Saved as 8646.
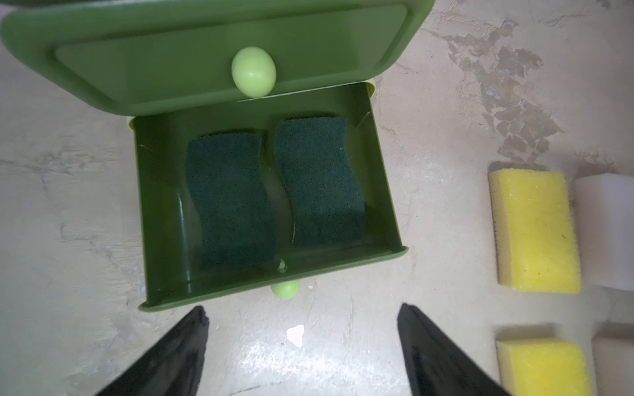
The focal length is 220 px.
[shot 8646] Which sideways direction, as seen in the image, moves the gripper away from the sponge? Left
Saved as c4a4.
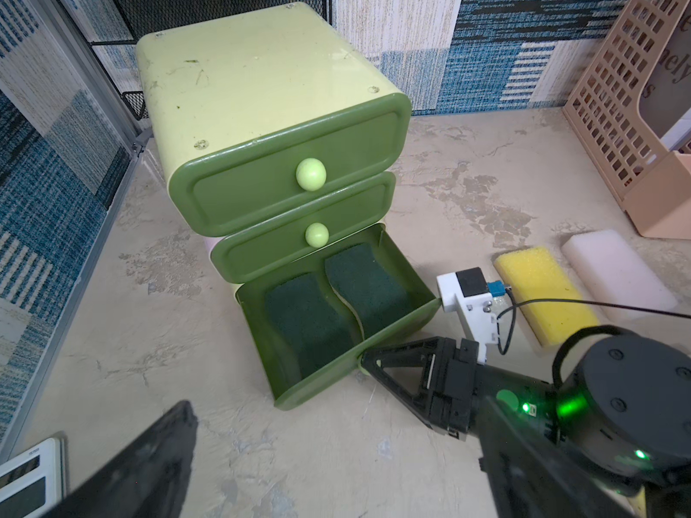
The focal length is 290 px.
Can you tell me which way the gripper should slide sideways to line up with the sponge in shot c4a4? Right
